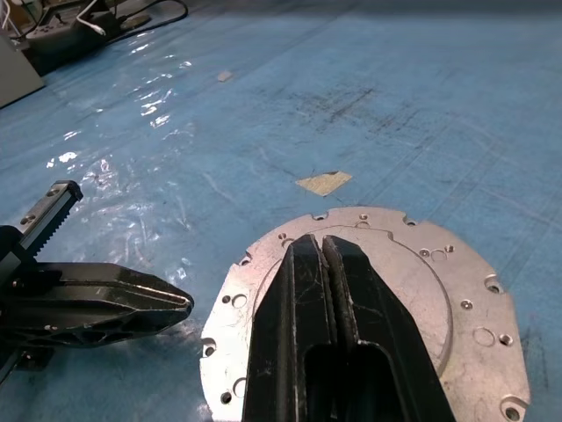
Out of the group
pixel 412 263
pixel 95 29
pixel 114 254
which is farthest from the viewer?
pixel 95 29

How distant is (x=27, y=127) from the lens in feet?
1.501

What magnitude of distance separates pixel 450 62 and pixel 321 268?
28.5cm

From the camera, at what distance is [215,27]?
1.933 feet

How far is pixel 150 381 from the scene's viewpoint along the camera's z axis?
0.151 m

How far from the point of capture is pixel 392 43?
1.144 feet

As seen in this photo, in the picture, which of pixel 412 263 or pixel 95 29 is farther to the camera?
pixel 95 29

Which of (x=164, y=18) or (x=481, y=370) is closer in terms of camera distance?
(x=481, y=370)

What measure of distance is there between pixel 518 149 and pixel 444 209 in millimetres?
64

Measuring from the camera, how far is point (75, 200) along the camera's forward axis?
178 millimetres

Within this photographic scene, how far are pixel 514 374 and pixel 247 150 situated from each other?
0.724 feet

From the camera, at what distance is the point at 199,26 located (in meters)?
0.623

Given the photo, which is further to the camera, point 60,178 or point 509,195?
point 60,178

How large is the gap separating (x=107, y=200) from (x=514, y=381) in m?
0.270

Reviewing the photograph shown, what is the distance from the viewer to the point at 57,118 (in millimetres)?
450

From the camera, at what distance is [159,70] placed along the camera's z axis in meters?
0.487

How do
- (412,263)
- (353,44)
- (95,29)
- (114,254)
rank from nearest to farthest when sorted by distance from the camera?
1. (412,263)
2. (114,254)
3. (353,44)
4. (95,29)

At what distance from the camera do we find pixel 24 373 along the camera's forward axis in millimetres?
172

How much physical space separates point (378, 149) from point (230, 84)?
0.221 metres

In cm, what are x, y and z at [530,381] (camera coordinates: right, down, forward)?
(8.6, 5.6, 11.7)

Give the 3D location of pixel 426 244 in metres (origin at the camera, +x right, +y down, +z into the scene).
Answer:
(0.050, 0.010, 0.115)

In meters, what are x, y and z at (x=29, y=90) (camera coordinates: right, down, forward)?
(-0.408, -0.206, 0.564)

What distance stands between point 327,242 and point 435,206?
4.22 inches
